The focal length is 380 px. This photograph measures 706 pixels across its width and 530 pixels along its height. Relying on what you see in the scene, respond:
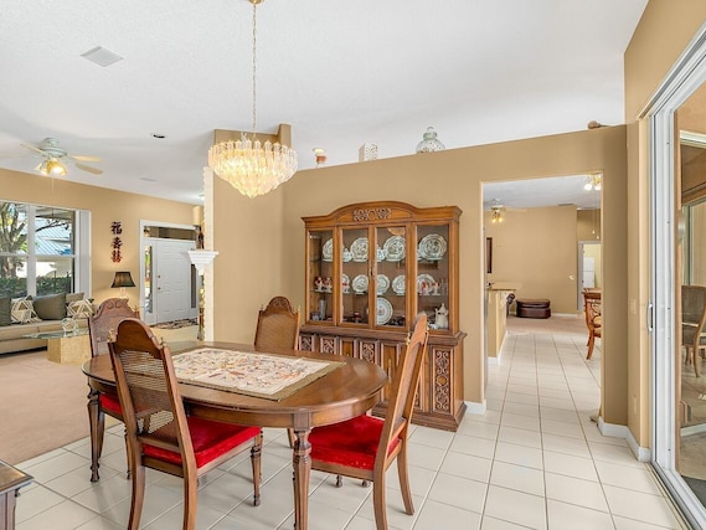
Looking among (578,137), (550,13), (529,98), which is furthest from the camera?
(529,98)

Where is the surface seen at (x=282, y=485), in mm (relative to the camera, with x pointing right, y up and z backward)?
(-441, -1369, -2326)

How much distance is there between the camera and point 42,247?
647cm

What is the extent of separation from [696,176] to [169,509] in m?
3.36

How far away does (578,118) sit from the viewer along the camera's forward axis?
13.8ft

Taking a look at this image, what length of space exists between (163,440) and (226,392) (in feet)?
1.20

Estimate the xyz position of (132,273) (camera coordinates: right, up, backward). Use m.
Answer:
(-4.53, -0.18, -7.62)

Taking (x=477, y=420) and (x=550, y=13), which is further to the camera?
(x=477, y=420)

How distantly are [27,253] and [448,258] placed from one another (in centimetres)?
700

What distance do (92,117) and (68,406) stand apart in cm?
294

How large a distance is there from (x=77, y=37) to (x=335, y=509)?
11.4 ft

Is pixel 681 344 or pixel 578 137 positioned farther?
pixel 578 137

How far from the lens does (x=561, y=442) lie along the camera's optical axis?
9.55 feet

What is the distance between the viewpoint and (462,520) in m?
2.00

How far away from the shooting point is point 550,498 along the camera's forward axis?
7.24 feet

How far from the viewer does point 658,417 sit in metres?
2.42

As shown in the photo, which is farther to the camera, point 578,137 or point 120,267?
point 120,267

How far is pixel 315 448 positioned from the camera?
187cm

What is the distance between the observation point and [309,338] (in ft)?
12.1

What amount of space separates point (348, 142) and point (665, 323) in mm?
3713

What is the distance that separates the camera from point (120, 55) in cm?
280

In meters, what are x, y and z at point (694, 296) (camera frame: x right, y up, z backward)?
(1.84, -0.17, -2.06)

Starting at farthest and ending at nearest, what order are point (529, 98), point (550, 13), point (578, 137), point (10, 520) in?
point (529, 98)
point (578, 137)
point (550, 13)
point (10, 520)
